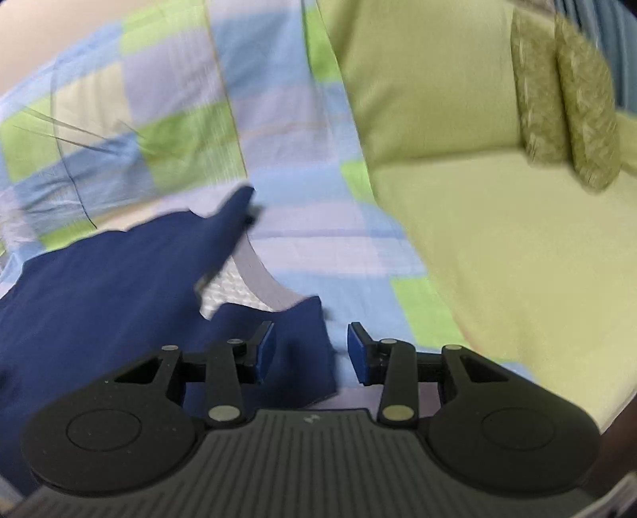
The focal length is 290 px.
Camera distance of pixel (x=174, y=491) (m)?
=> 0.032 m
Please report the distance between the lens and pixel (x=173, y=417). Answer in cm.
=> 5.1 cm
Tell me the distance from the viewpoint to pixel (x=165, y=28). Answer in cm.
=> 33.0 cm
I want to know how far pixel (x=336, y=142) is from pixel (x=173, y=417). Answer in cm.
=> 46.1 cm
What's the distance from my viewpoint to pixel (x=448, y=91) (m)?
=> 0.468 m
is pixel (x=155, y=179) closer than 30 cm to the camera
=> nope
